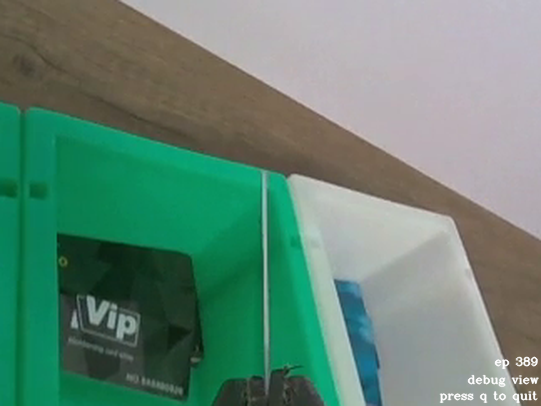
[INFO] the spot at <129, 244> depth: 0.31 metres
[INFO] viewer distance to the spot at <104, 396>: 0.28 metres
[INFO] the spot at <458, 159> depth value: 0.54 metres
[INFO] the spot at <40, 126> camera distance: 0.24 metres
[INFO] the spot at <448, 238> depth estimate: 0.36 metres
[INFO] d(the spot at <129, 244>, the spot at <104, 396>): 0.07 metres
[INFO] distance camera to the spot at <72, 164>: 0.26 metres
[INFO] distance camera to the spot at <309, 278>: 0.28 metres
